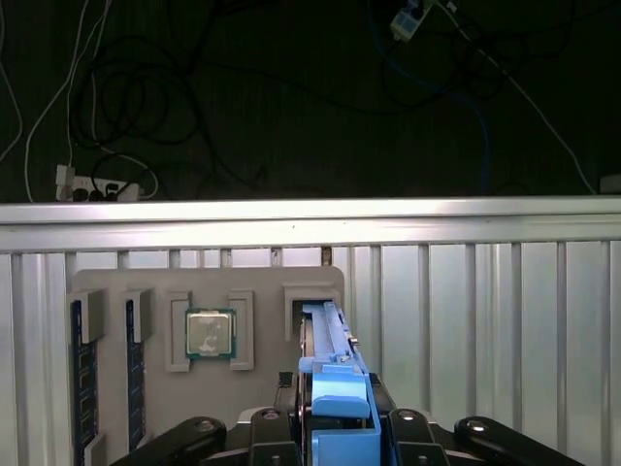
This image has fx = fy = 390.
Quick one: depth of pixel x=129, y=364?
Around 10.6 inches
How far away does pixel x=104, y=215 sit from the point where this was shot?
Around 11.6 inches
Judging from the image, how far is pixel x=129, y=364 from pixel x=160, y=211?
Around 4.5 inches
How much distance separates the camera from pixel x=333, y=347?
Around 6.4 inches
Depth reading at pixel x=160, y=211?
Around 11.7 inches
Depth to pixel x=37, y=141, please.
Around 43.5 inches
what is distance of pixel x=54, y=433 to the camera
Around 11.7 inches
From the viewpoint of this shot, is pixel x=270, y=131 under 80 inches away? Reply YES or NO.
YES
